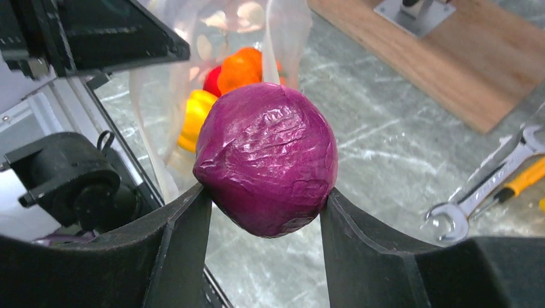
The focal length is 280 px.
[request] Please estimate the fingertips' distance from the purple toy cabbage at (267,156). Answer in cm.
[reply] 4.1
